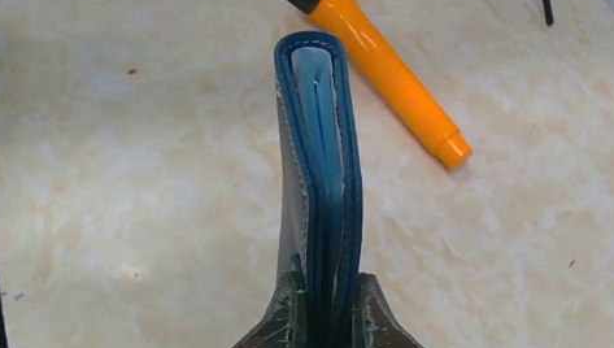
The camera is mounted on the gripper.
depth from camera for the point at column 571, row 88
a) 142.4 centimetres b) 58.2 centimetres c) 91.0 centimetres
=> b
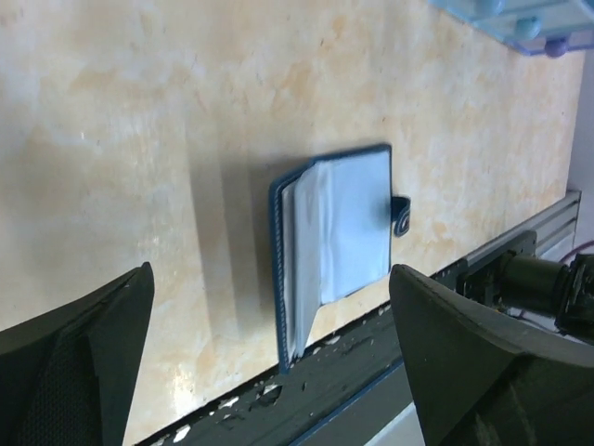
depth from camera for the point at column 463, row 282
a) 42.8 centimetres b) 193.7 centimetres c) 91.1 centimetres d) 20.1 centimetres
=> a
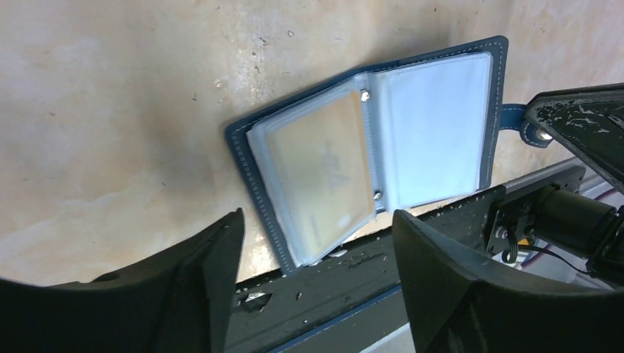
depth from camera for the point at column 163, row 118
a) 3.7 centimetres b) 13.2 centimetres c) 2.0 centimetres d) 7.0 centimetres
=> b
